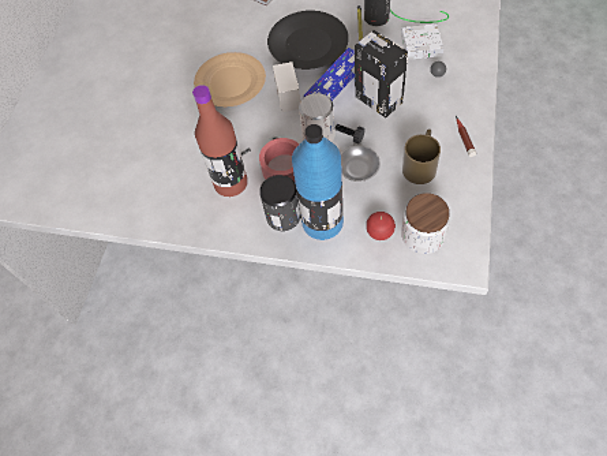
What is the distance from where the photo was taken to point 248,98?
1.45 metres

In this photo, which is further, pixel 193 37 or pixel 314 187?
pixel 193 37

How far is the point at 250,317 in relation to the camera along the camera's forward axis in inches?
75.76

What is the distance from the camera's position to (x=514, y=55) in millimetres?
2353

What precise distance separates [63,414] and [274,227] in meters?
1.00

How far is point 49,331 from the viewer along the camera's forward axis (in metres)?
1.96

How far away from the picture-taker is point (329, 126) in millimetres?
1324

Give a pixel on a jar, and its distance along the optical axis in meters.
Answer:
[426,223], 1.157 meters

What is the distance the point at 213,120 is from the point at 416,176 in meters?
0.45

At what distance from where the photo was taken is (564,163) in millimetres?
2103

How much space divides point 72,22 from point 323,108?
801 millimetres

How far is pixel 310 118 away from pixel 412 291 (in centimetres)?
83.3

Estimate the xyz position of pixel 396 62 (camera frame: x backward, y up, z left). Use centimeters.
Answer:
(-126.9, 34.9, -19.5)

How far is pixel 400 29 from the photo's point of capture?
1541mm

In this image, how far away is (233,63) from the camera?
151.6cm

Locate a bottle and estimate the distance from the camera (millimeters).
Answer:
(318, 184), 1084 millimeters

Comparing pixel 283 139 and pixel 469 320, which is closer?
pixel 283 139

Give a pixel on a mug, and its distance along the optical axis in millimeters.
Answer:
(420,152), 1333 millimeters

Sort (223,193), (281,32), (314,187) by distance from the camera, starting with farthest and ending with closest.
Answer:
1. (281,32)
2. (223,193)
3. (314,187)

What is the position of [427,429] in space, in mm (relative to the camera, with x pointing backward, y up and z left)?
(-1726, -560, -347)
